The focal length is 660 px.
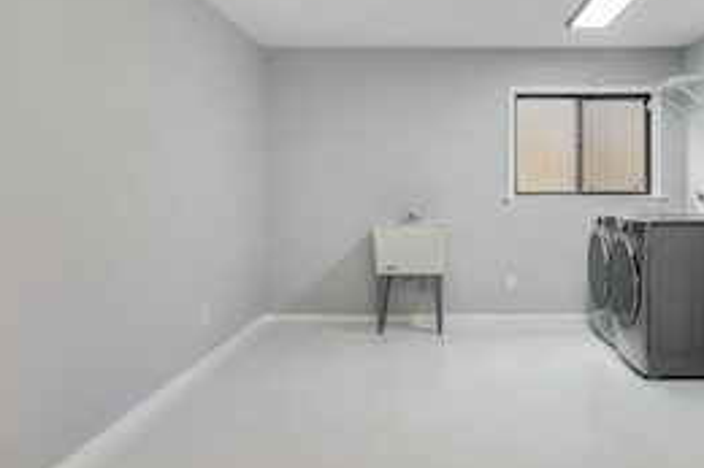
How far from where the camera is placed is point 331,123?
18.5 feet

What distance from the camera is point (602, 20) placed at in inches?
169

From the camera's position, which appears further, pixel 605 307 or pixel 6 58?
pixel 605 307

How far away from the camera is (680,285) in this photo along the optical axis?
3825 mm

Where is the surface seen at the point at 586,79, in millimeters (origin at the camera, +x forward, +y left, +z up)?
(5311, -2045, 1326)

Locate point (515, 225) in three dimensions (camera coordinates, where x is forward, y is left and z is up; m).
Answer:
(5.51, -1.46, 0.08)

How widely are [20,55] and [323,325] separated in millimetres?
3567

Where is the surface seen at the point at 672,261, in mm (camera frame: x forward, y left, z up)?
(3818, -2005, -163)

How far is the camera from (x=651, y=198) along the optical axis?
535cm

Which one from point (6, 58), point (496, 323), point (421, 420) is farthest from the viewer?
point (496, 323)

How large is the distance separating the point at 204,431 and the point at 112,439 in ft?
1.31

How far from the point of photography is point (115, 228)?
3.31 meters

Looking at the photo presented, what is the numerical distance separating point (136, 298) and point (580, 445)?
227 cm

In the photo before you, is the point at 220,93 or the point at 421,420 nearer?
the point at 421,420

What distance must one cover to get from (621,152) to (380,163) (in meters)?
2.10

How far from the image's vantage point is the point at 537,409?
349 cm

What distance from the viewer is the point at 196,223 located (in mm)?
4331

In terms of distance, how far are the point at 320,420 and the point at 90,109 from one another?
1.83 meters

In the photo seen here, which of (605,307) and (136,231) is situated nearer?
(136,231)

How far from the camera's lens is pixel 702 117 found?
4.82 m

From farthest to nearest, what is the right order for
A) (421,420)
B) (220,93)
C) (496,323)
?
(496,323) → (220,93) → (421,420)

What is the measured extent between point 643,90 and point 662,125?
34cm

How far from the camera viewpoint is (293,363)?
4611mm
